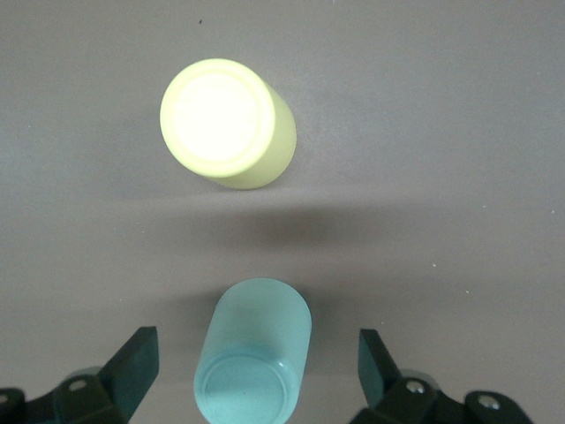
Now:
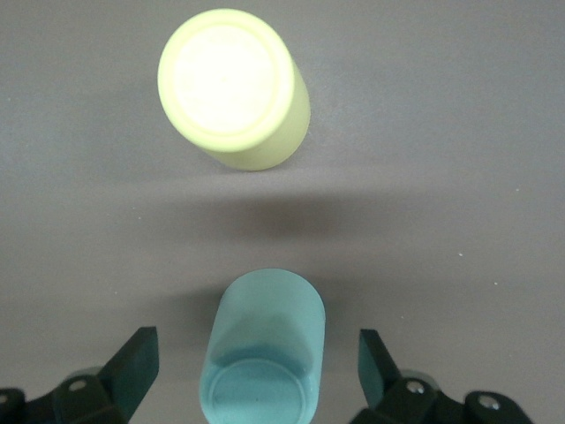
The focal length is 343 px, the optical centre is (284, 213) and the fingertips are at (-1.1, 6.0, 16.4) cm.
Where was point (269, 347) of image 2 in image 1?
[256, 347]
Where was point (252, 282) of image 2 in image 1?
[245, 290]
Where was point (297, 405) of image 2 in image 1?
[280, 399]
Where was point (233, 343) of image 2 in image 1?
[224, 343]
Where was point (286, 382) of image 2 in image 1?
[270, 379]
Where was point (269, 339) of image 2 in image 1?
[256, 340]
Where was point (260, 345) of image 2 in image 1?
[248, 345]
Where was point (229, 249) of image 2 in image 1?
[224, 259]
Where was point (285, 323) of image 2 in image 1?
[271, 327]
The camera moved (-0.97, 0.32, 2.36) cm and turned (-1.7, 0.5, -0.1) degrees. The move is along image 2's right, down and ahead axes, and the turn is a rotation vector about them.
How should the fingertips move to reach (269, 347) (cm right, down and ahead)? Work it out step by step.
Same point in image 1: (256, 347)
Lens distortion: small
Corrected for the turn = (256, 347) rotated by (1.7, -0.5, 0.1) degrees = (253, 335)
Disparity in x = 253 - 269 = -16 px
Pixels from centre = 253 - 284 = -31 px
Depth = (focal length * move right - pixels from centre * move ahead) / disparity = (343 * (-0.97) - (-31) * 2.36) / (-16) = (-332.71 - (-73.16)) / (-16) = -259.55 / (-16) = 16.2 cm
Right of the camera = (x - centre x) * depth / focal length = (269 - 284) * 16.2 / 343 = -0.7 cm
Down from the camera = (y - centre y) * depth / focal length = (347 - 213) * 16.2 / 343 = 6.3 cm
From the fingertips = (right, down, depth) - fingertips = (-0.7, 6.3, 16.2) - (-1.1, 6.0, 16.4) = (0.4, 0.3, -0.2) cm
Would the fingertips close on that exact spot? yes
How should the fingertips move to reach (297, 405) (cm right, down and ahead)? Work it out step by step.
Same point in image 1: (280, 399)
Lens distortion: small
Corrected for the turn = (280, 399) rotated by (1.7, -0.5, 0.1) degrees = (277, 386)
Disparity in x = 277 - 297 = -20 px
Pixels from centre = 277 - 284 = -7 px
Depth = (focal length * move right - pixels from centre * move ahead) / disparity = (343 * (-0.97) - (-7) * 2.36) / (-20) = (-332.71 - (-16.52)) / (-20) = -316.19 / (-20) = 15.8 cm
Right of the camera: about 0.6 cm
Down from the camera: about 9.0 cm
From the fingertips = (right, down, depth) - fingertips = (0.6, 9.0, 15.8) - (-1.1, 6.0, 16.4) = (1.7, 3.0, -0.6) cm
Would the fingertips close on that exact spot? no
